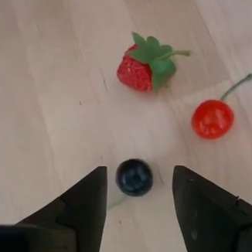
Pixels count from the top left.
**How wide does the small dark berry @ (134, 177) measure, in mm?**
23

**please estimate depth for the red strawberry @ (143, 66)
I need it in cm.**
15.5

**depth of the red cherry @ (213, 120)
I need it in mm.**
145

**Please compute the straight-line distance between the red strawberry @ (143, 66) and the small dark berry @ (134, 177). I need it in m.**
0.068

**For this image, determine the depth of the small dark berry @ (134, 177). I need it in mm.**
154

